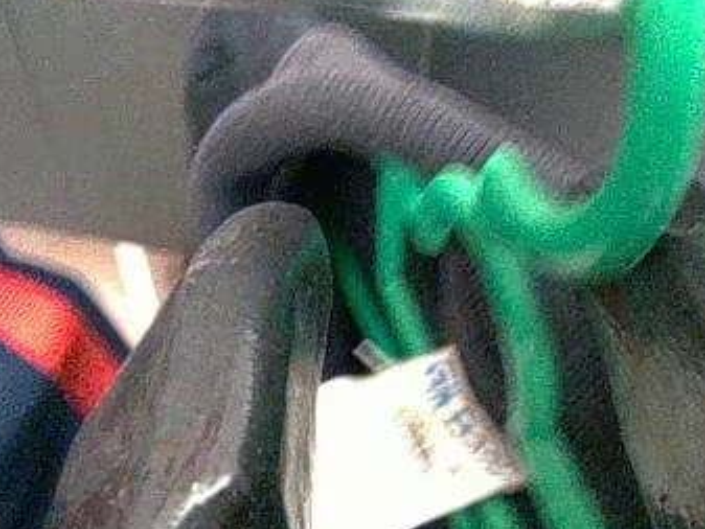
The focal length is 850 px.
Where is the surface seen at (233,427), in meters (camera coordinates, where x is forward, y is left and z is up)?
(0.060, 0.009, -0.012)

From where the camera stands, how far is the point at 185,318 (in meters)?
0.07

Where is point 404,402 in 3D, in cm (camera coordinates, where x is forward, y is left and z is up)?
(12.9, -0.8, -2.1)

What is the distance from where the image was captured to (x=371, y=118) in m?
0.11

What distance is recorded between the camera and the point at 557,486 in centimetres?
10.0

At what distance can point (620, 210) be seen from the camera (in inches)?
2.68

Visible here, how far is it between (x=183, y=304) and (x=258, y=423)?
0.01m

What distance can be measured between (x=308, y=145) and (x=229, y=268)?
50mm

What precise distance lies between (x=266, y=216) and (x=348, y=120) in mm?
29

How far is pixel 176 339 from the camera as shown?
0.221ft

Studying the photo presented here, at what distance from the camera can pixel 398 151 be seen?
0.382 ft

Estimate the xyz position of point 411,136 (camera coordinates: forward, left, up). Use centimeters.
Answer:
(10.8, -0.7, 1.6)

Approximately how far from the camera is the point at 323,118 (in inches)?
4.55

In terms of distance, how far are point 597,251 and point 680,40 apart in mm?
18

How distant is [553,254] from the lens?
7.7 cm

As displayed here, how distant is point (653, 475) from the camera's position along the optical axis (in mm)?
73

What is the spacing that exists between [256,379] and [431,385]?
0.221 feet
